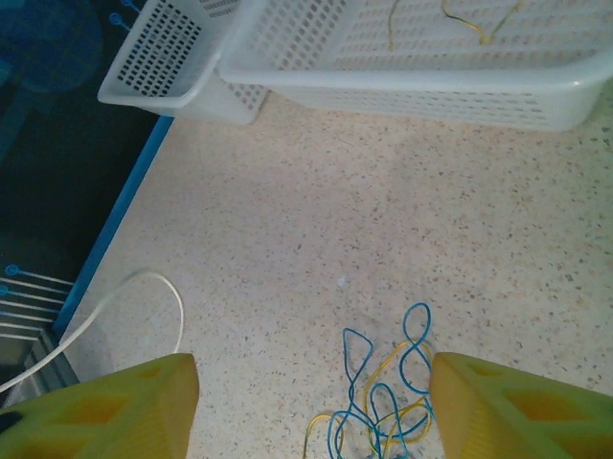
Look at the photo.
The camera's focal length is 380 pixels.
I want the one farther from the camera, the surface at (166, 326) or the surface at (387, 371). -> Farther: the surface at (166, 326)
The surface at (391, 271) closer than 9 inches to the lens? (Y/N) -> N.
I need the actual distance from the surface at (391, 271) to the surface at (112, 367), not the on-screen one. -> My estimate is 15.9 inches.
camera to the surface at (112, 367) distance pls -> Roughly 19.3 inches from the viewpoint.
